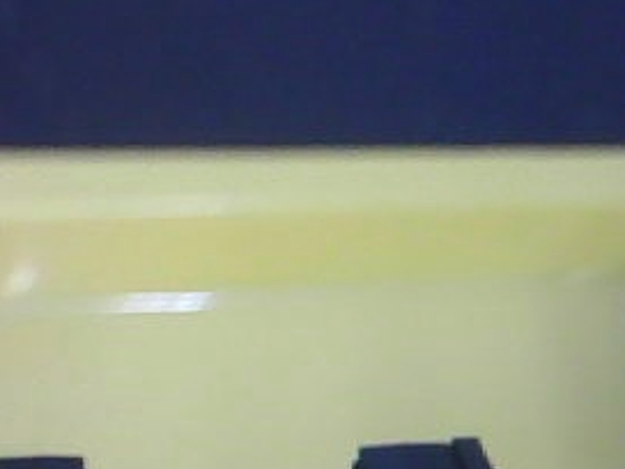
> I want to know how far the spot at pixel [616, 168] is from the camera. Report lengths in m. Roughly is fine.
The depth is 0.30 metres.
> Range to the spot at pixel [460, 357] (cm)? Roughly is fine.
Maybe 30 centimetres.
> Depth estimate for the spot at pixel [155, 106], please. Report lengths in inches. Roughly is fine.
12 inches from the camera.
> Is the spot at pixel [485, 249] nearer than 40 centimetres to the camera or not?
Yes.
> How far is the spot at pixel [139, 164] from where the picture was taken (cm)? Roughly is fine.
Maybe 25 centimetres.
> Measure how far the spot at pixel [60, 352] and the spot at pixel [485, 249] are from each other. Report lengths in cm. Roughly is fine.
11 centimetres
